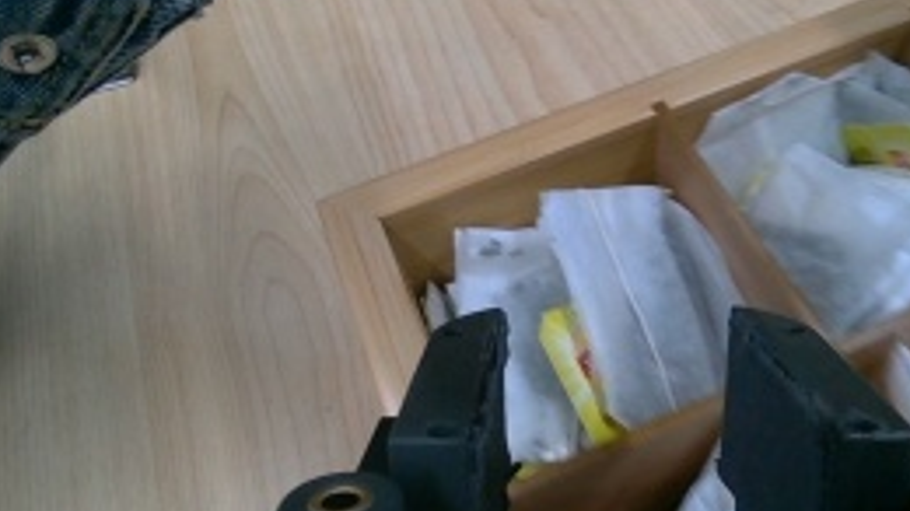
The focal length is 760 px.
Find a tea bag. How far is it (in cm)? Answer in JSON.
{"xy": [509, 274], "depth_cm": 16.8}
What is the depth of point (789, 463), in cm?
8.0
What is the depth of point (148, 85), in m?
0.306
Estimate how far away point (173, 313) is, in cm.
24.8
